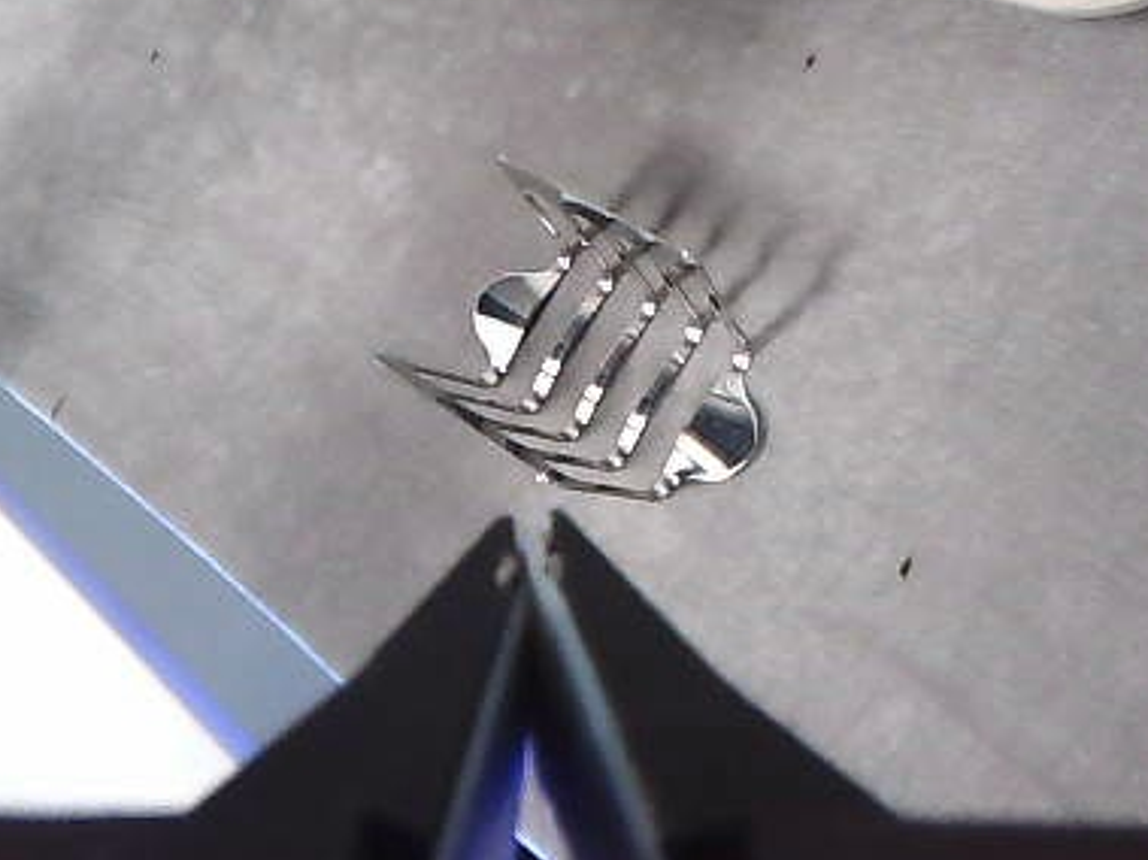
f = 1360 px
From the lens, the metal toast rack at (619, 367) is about 44.4 cm away.
